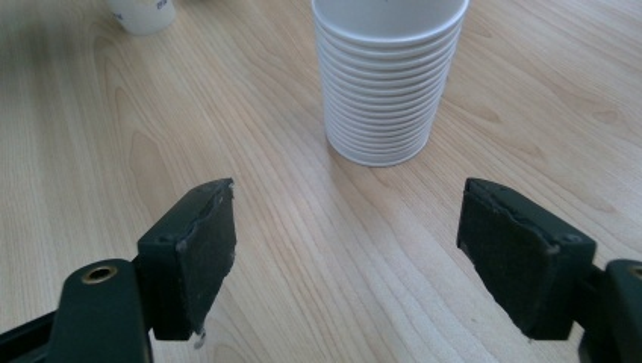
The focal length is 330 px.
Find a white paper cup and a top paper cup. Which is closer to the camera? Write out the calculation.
White paper cup: at (143, 15), depth ≈ 31.1 cm
Top paper cup: at (392, 23), depth ≈ 13.1 cm
Compare the depths: 13.1 < 31.1
Closer to the camera: top paper cup
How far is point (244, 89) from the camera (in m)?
0.266
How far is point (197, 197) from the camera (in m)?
0.083
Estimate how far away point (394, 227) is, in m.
0.195
